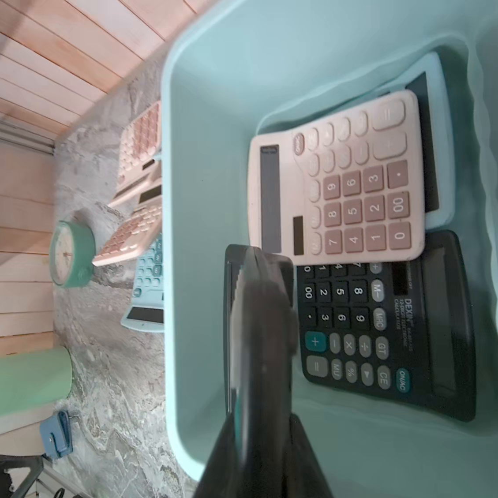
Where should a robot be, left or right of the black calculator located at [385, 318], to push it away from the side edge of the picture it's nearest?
right
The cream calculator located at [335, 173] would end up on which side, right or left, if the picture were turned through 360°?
right
